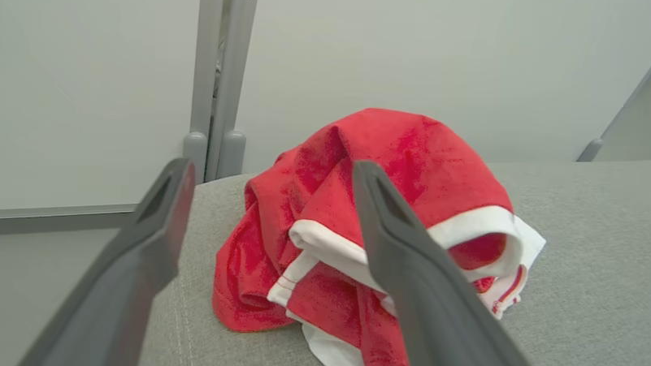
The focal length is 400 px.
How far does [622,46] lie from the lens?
0.917 meters

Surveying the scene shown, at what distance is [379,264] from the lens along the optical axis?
0.094m

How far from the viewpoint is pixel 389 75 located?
0.731 m

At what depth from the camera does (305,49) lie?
0.636 metres

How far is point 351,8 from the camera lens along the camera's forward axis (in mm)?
620

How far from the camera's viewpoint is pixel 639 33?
0.910 metres

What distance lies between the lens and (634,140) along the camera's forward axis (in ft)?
7.105

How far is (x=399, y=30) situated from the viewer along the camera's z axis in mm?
679

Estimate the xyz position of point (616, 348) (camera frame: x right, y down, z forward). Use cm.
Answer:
(22.2, 12.6, 35.3)

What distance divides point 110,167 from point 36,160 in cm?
11.5

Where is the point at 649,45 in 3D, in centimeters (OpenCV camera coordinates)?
(71.3, -30.6, 95.1)

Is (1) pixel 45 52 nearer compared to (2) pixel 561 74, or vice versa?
(1) pixel 45 52

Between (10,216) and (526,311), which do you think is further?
(10,216)

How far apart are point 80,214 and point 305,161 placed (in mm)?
654

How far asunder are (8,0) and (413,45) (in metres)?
0.621

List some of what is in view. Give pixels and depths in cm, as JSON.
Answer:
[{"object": "clothing", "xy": [301, 187], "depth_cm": 26.0}]

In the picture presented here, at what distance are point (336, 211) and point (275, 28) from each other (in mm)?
444

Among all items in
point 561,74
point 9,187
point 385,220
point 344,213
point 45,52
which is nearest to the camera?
point 385,220
